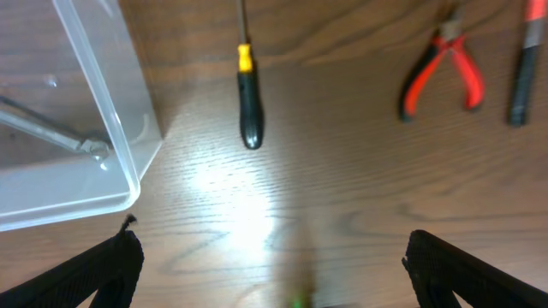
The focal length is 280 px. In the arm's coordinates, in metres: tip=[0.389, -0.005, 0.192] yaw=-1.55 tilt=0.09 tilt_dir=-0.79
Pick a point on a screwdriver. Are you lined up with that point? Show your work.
Screwdriver: at (252, 118)
Where the gripper would land: (259, 120)
Gap right in the image ≈ -0.007 m
Gap up in the image ≈ 0.003 m
Image right, in the arm's axes = (cos(yaw), sin(yaw)) = (cos(-1.55), sin(-1.55)) = (0.021, -1.000)
Image up, in the arm's axes = (-sin(yaw), cos(yaw)) = (1.000, 0.021)
Move = gap right × image right + gap up × image up = -0.007 × (0.021, -1.000) + 0.003 × (1.000, 0.021) = (0.003, 0.007) m
New position = tip + move = (0.389, -0.005) + (0.003, 0.007) = (0.392, 0.002) m
Length of the move = √(0.003² + 0.007²) = 0.008 m
Lined up (within 0.02 m)? 0.008 < 0.02, so yes
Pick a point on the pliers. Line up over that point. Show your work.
Pliers: at (448, 42)
Where the gripper would land: (259, 120)
Gap right in the image ≈ 0.174 m
Gap up in the image ≈ 0.071 m
Image right, in the arm's axes = (cos(yaw), sin(yaw)) = (cos(-1.55), sin(-1.55)) = (0.021, -1.000)
Image up, in the arm's axes = (-sin(yaw), cos(yaw)) = (1.000, 0.021)
Move = gap right × image right + gap up × image up = 0.174 × (0.021, -1.000) + 0.071 × (1.000, 0.021) = (0.075, -0.173) m
New position = tip + move = (0.389, -0.005) + (0.075, -0.173) = (0.464, -0.178) m
Length of the move = √(0.075² + (-0.173)²) = 0.189 m
Lined up before the move (within 0.02 m)? 0.189 ≥ 0.02, so no
